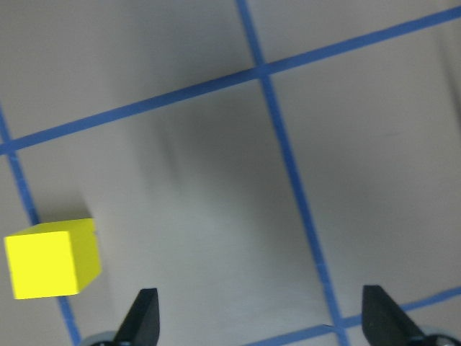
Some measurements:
fingertips to the block along approach axis	9 cm
left or right the block	left
